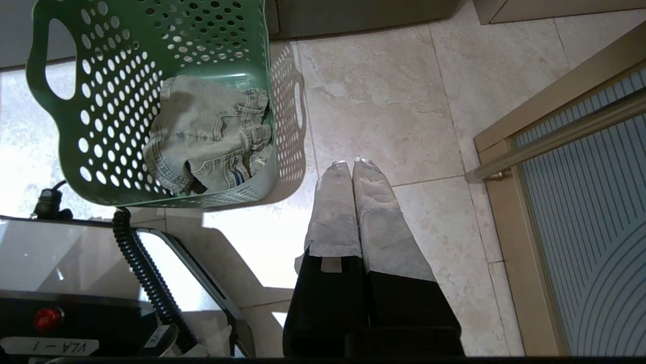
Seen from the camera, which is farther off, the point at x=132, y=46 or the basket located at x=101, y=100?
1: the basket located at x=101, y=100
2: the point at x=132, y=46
2

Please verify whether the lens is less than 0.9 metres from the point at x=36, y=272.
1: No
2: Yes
2

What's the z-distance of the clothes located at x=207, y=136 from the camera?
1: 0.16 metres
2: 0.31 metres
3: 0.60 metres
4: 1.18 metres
3

